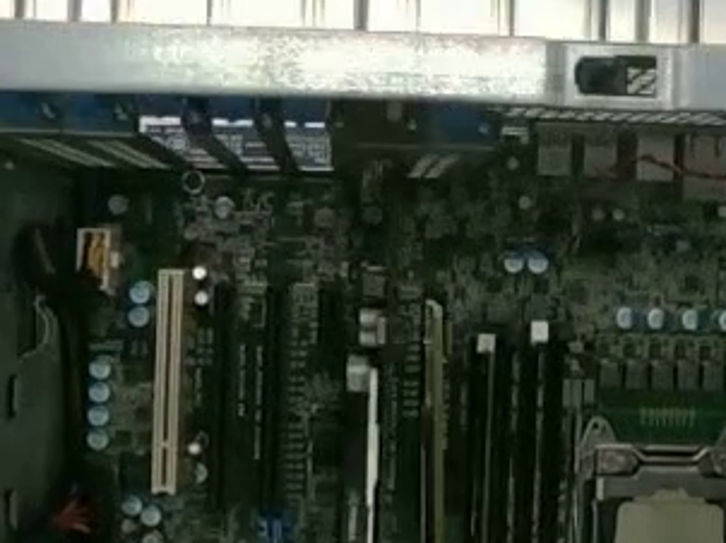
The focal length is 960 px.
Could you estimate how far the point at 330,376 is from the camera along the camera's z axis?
37.5cm

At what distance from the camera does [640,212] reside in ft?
1.247

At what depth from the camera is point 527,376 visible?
0.377m

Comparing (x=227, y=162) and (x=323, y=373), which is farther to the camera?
(x=323, y=373)

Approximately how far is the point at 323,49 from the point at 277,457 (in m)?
0.196

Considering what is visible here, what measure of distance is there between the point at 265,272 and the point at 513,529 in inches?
5.57

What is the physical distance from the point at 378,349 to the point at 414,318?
1.9 centimetres

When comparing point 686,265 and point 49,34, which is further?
point 686,265

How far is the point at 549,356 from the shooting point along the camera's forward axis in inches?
14.82

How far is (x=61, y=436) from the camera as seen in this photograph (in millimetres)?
367

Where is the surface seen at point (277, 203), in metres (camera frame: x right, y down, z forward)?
(-0.034, -0.027, 0.378)

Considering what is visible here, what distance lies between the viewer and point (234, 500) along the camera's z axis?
37.7 cm

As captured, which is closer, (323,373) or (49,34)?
(49,34)

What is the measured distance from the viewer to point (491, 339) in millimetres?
359

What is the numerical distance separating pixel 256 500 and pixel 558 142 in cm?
18.2

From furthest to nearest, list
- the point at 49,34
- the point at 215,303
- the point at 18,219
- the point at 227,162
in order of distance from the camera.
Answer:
the point at 215,303 → the point at 227,162 → the point at 18,219 → the point at 49,34

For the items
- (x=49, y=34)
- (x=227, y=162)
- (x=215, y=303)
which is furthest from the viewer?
(x=215, y=303)

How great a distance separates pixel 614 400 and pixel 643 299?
0.138ft

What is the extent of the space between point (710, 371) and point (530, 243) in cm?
8.7

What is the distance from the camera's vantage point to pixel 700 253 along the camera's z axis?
0.380m

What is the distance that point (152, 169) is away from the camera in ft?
1.199

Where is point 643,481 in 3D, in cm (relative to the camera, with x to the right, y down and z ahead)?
(11.0, 8.3, 37.4)

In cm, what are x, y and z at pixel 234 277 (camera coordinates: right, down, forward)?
(-5.0, 0.2, 37.7)
